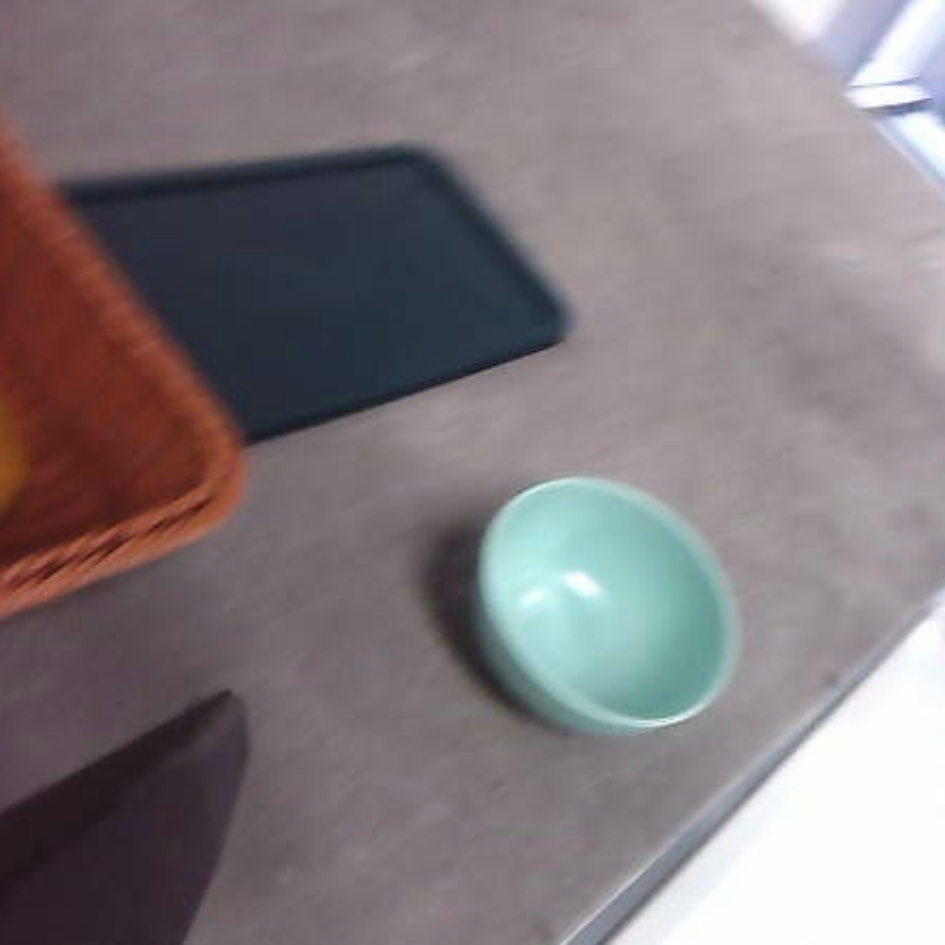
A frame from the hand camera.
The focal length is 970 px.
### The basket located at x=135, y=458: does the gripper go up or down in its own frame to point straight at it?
down

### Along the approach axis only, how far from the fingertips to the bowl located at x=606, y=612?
approximately 31.3 cm

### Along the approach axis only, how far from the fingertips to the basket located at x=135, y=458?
approximately 24.7 cm

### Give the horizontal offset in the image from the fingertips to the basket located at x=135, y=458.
left 18.2 cm

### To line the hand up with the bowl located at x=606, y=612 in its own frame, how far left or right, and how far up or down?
left 0.3 cm, down 15.5 cm

